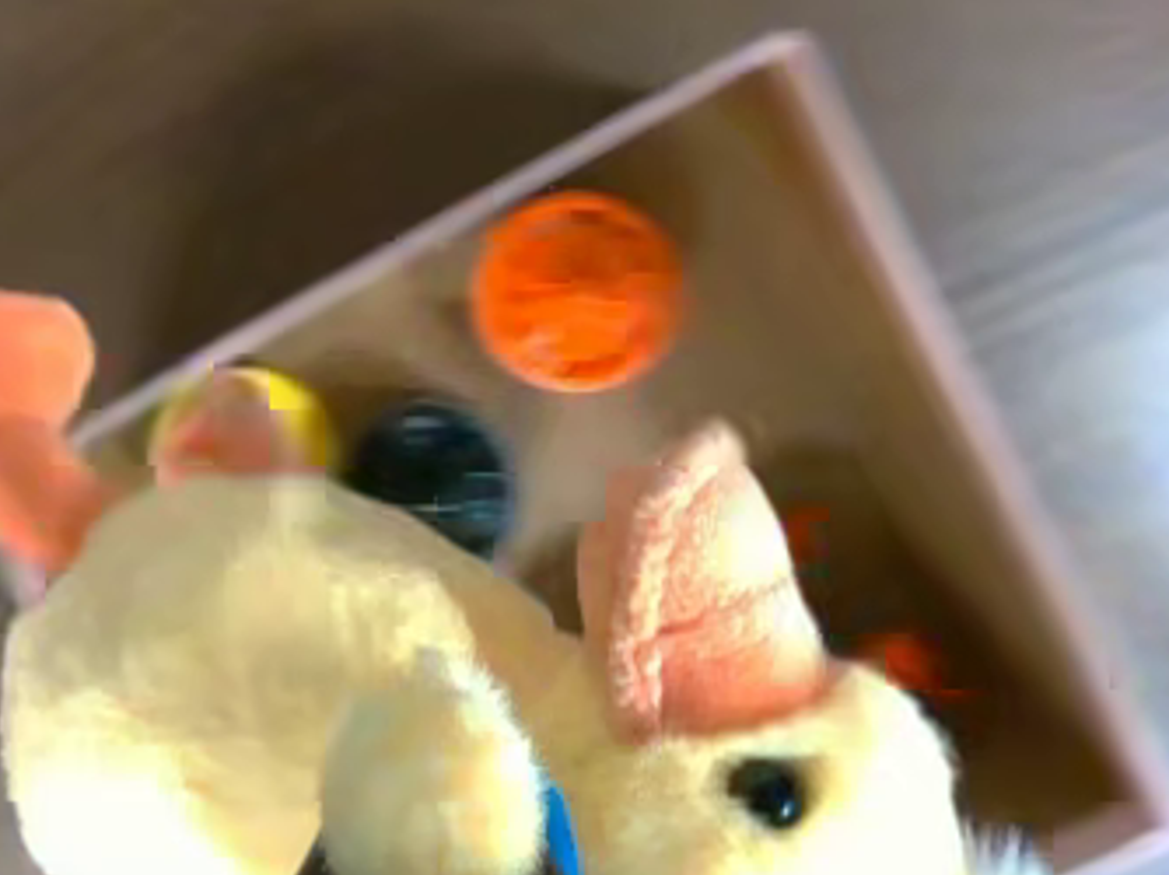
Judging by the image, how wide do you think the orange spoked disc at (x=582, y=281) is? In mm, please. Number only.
54
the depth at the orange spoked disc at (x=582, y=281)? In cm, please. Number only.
29.7
